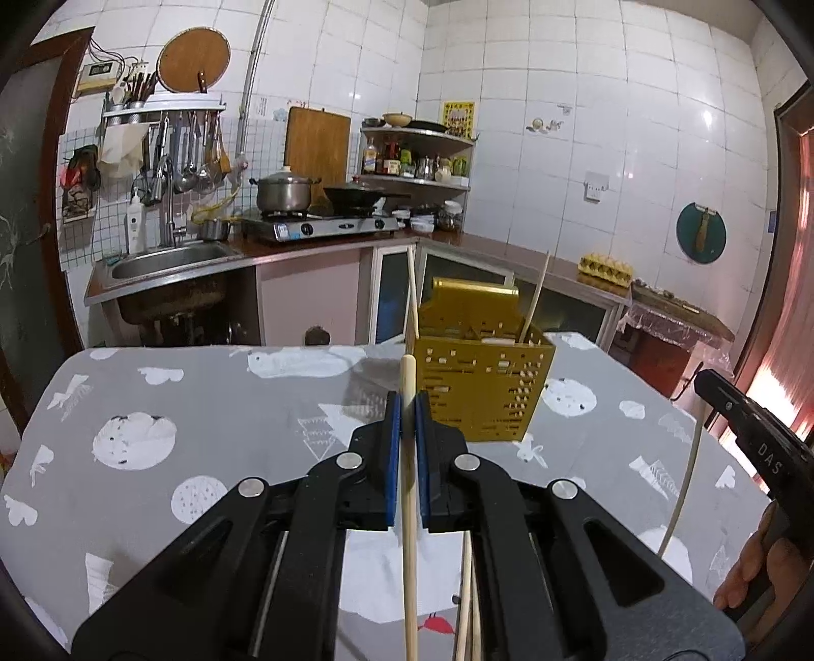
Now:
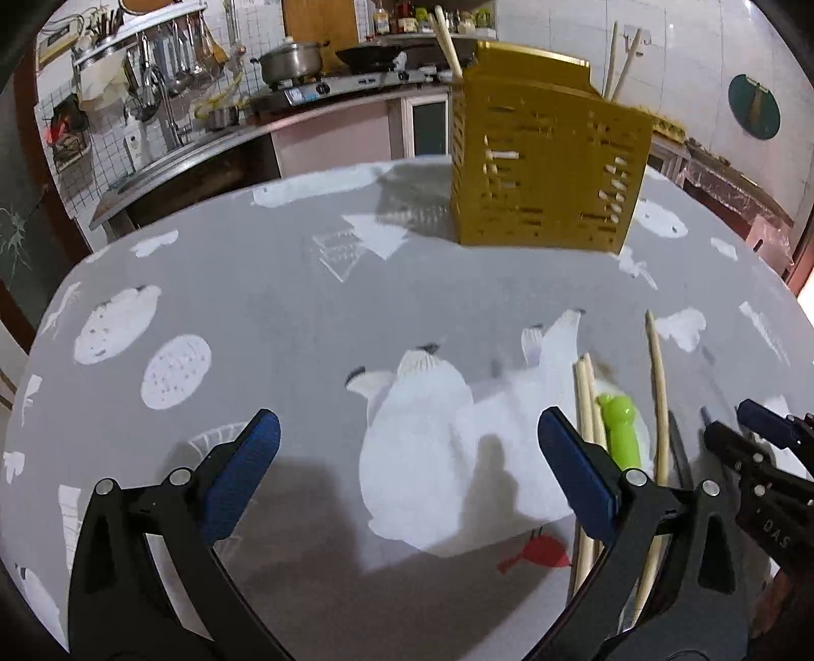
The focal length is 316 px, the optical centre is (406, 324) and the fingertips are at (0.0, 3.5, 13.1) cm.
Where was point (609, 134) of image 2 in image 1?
[515, 367]
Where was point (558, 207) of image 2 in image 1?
[472, 418]
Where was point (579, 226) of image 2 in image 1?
[488, 428]
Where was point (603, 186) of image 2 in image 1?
[509, 401]
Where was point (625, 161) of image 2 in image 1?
[527, 382]
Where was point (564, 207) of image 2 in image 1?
[477, 417]
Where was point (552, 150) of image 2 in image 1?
[470, 383]
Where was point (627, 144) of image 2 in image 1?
[529, 370]
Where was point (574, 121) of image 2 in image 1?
[489, 362]
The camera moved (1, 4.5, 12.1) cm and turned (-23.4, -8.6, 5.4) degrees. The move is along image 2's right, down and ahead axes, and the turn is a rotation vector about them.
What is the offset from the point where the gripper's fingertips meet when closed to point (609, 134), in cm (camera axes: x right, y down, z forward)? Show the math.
Same point in image 1: (515, 367)
Lens distortion: too large to triangulate
Depth: about 16.0 cm
Right of the camera: about 14.6 cm
Down from the camera: about -13.6 cm
Offset = (right, down, depth) - fingertips = (14.6, -13.6, 16.0) - (0.0, 3.5, 13.1) = (14.6, -17.1, 2.9) cm
Would the fingertips close on that exact spot? no
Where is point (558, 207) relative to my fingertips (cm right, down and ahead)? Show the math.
Same point in image 1: (472, 418)
Lens distortion: too large to triangulate
Depth: about 20.8 cm
Right of the camera: about 11.5 cm
Down from the camera: about -8.9 cm
Offset = (right, down, depth) - fingertips = (11.5, -8.9, 20.8) - (0.0, 3.5, 13.1) = (11.5, -12.4, 7.7) cm
Would the fingertips close on that exact spot? no
